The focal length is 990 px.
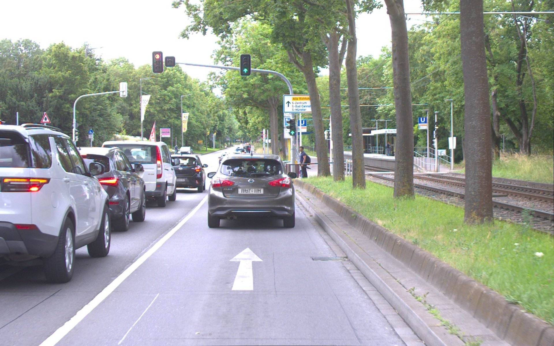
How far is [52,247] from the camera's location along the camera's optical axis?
1092 centimetres

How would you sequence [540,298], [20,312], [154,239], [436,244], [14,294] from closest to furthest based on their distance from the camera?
1. [540,298]
2. [20,312]
3. [14,294]
4. [436,244]
5. [154,239]

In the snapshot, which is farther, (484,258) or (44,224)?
(44,224)

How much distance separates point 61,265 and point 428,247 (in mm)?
4269

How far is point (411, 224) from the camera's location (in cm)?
1472

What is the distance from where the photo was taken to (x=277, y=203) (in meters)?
18.9

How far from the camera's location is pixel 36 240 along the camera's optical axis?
10.6 m

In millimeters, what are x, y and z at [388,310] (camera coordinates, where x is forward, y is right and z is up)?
(9775, 1119, -1386)

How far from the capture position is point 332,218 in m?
21.4

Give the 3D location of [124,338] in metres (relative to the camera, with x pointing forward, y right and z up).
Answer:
(8.16, -1.25, -1.38)

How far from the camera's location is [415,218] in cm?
1626

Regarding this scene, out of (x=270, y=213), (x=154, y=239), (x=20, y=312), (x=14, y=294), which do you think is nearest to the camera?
(x=20, y=312)

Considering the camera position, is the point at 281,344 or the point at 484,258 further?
the point at 484,258

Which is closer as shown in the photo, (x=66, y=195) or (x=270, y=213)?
(x=66, y=195)

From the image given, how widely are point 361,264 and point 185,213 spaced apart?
12.2 m

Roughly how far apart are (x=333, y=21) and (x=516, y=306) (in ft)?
83.6

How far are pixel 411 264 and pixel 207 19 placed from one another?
26.6 metres

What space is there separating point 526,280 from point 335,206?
1705 cm

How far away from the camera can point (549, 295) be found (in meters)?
7.09

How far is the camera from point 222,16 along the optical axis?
122 ft

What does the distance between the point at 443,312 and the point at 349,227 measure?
10.0m

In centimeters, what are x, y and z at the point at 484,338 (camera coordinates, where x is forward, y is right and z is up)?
(733, 155, -124)

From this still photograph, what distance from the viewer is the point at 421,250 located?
460 inches
